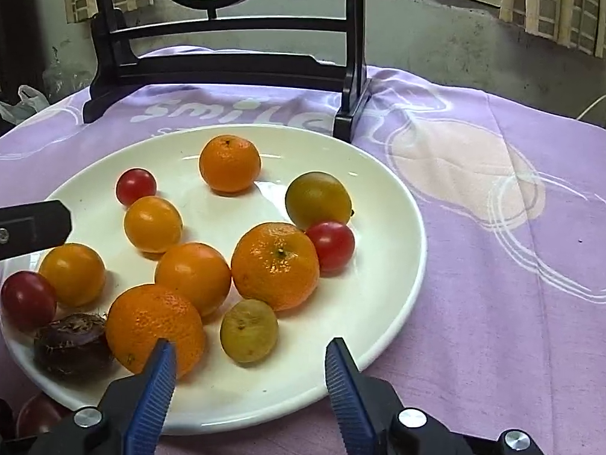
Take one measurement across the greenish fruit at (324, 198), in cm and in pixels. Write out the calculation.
Actual size ≈ 3.9 cm
Opposite edges: (285, 205), (349, 194)
Apparent size = √((349 - 285)² + (205 - 194)²) = 65 px
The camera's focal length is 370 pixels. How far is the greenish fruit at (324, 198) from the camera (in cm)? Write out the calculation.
Distance from the camera = focal length × actual size / apparent size = 370 × 3.9 / 65 = 22.2 cm
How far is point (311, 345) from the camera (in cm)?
17.2
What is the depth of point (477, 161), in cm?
28.2
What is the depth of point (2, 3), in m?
0.943
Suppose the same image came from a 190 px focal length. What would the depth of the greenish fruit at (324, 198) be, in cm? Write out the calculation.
Distance from the camera = focal length × actual size / apparent size = 190 × 3.9 / 65 = 11.4 cm
